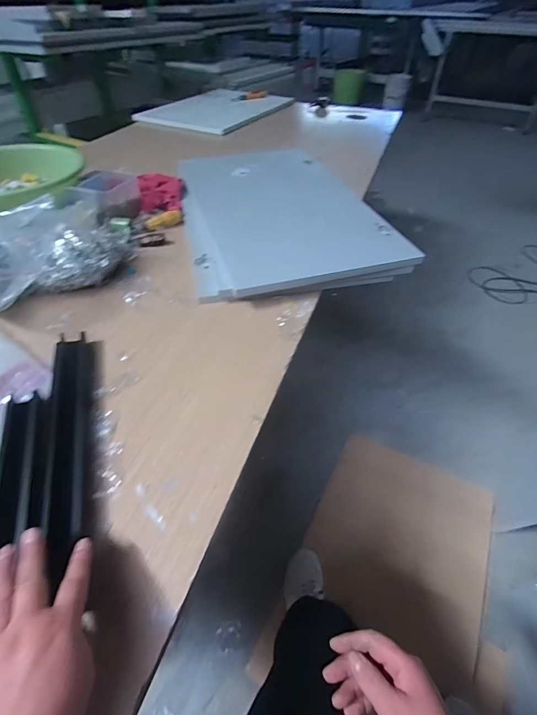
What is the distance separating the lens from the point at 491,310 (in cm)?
205.5

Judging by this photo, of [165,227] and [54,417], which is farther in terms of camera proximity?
[165,227]

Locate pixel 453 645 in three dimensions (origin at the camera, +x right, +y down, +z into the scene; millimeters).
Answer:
(472, 735, 930)

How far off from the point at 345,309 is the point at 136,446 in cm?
176.5

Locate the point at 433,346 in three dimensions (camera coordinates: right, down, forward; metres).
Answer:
(0.901, -0.059, 1.996)

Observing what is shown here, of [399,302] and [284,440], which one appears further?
[399,302]

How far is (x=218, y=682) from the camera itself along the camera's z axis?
86.7cm

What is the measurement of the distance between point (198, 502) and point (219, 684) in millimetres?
741

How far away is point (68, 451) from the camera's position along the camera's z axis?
0.450 metres

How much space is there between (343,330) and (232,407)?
1.624 m

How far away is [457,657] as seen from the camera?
0.916 metres

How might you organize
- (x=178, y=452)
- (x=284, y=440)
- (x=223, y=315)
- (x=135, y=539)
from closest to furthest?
(x=135, y=539) → (x=178, y=452) → (x=223, y=315) → (x=284, y=440)

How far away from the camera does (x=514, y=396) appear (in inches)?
61.70

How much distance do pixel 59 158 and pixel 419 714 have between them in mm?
1433

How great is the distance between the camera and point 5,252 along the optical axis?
0.648m

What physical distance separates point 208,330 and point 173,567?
36.9cm

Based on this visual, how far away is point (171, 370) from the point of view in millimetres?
574

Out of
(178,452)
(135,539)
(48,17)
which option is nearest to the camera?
(135,539)

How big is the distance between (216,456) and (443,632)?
3.023 ft

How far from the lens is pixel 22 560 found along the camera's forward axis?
32.5 centimetres

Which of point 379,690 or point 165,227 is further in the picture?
point 165,227

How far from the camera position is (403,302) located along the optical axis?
211.7cm

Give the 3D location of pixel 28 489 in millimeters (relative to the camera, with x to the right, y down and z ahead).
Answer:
(-274, 151, 416)
